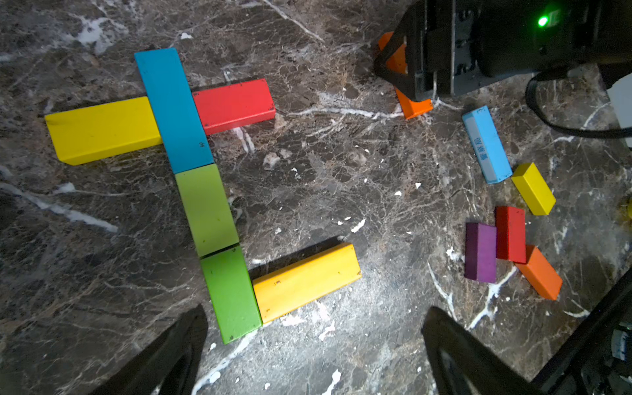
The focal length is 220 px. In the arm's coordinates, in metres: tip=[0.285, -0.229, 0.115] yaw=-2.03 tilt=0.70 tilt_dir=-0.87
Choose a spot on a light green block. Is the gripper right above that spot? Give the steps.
Light green block: at (206, 208)
Spot straight below the gripper: (277, 277)
Gap right in the picture ≈ -0.054 m
Gap up in the picture ≈ 0.050 m
Picture right, in the arm's axes = (cos(yaw), sin(yaw)) = (cos(-2.03), sin(-2.03)) = (-0.443, -0.896)
Picture up, in the arm's axes = (-sin(yaw), cos(yaw)) = (0.896, -0.443)
Move = gap right × picture right + gap up × picture up = -0.054 × (-0.443, -0.896) + 0.050 × (0.896, -0.443) = (0.069, 0.026) m
New position = tip + move = (0.285, -0.229) + (0.069, 0.026) = (0.354, -0.203) m
Length of the move = √(0.069² + 0.026²) = 0.074 m
Lined up (within 0.02 m)? 0.074 ≥ 0.02, so no
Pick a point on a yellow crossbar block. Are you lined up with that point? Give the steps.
Yellow crossbar block: at (102, 130)
Spot straight below the gripper: (277, 277)
Gap right in the picture ≈ -0.122 m
Gap up in the picture ≈ 0.099 m
Picture right, in the arm's axes = (cos(yaw), sin(yaw)) = (cos(-2.03), sin(-2.03)) = (-0.443, -0.896)
Picture up, in the arm's axes = (-sin(yaw), cos(yaw)) = (0.896, -0.443)
Move = gap right × picture right + gap up × picture up = -0.122 × (-0.443, -0.896) + 0.099 × (0.896, -0.443) = (0.143, 0.065) m
New position = tip + move = (0.285, -0.229) + (0.143, 0.065) = (0.428, -0.164) m
Length of the move = √(0.143² + 0.065²) = 0.157 m
Lined up (within 0.02 m)? 0.157 ≥ 0.02, so no
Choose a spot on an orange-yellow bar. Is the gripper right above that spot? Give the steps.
Orange-yellow bar: at (306, 282)
Spot straight below the gripper: (277, 277)
Gap right in the picture ≈ 0.024 m
Gap up in the picture ≈ -0.005 m
Picture right, in the arm's axes = (cos(yaw), sin(yaw)) = (cos(-2.03), sin(-2.03)) = (-0.443, -0.896)
Picture up, in the arm's axes = (-sin(yaw), cos(yaw)) = (0.896, -0.443)
Move = gap right × picture right + gap up × picture up = 0.024 × (-0.443, -0.896) + (-0.005) × (0.896, -0.443) = (-0.015, -0.019) m
New position = tip + move = (0.285, -0.229) + (-0.015, -0.019) = (0.270, -0.248) m
Length of the move = √((-0.015)² + (-0.019)²) = 0.024 m
Lined up (within 0.02 m)? 0.024 ≥ 0.02, so no
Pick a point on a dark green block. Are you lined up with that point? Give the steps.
Dark green block: at (232, 294)
Spot straight below the gripper: (277, 277)
Gap right in the picture ≈ -0.033 m
Gap up in the picture ≈ -0.008 m
Picture right, in the arm's axes = (cos(yaw), sin(yaw)) = (cos(-2.03), sin(-2.03)) = (-0.443, -0.896)
Picture up, in the arm's axes = (-sin(yaw), cos(yaw)) = (0.896, -0.443)
Move = gap right × picture right + gap up × picture up = -0.033 × (-0.443, -0.896) + (-0.008) × (0.896, -0.443) = (0.007, 0.033) m
New position = tip + move = (0.285, -0.229) + (0.007, 0.033) = (0.292, -0.196) m
Length of the move = √(0.007² + 0.033²) = 0.034 m
Lined up (within 0.02 m)? 0.034 ≥ 0.02, so no
